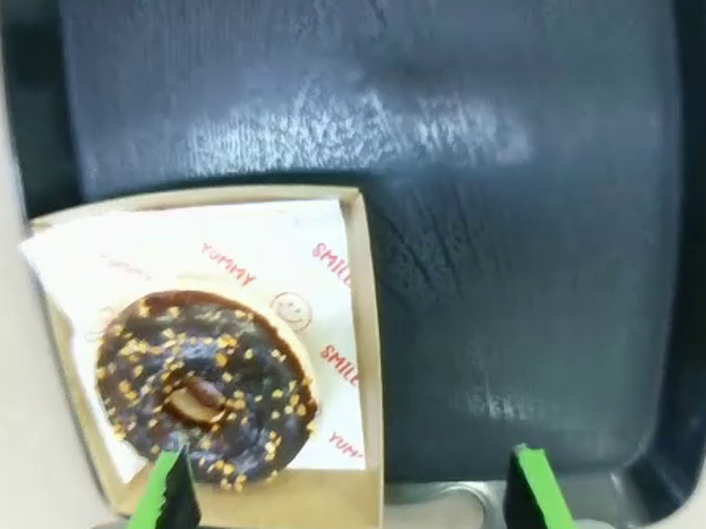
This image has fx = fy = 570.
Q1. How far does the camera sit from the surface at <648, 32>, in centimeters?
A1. 19.2

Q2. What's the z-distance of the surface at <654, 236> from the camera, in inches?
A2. 8.4

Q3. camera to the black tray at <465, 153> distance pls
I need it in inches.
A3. 8.4

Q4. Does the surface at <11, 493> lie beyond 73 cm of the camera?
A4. nope

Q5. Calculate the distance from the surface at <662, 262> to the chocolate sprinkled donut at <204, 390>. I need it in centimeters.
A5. 19.4

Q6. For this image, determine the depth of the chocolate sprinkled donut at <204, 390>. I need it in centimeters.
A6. 21.4

